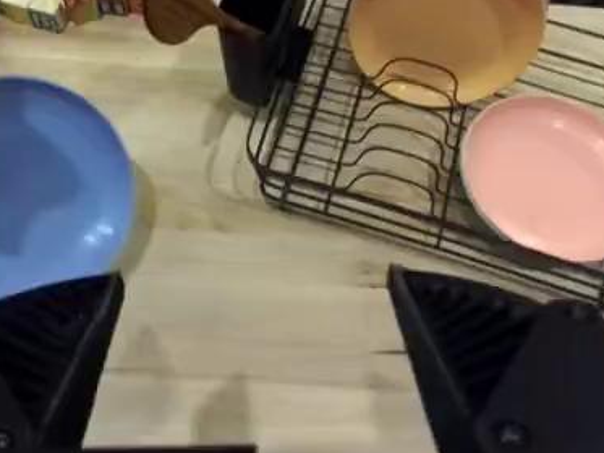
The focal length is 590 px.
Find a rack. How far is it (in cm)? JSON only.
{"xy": [446, 186], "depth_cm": 59.4}
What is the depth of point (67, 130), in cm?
47.3
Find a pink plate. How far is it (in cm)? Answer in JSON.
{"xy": [556, 178], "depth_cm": 57.5}
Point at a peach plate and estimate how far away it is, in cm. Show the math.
Location: (444, 16)
Endpoints: (347, 25), (544, 25)
Span in pixels = 544 - 347 = 197 px
Real span ≈ 17.8 cm
Depth = focal length * real span / span in pixels = 590 * 17.8 / 197 = 53.3 cm
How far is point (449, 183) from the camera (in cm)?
59.0
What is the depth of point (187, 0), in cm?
43.0
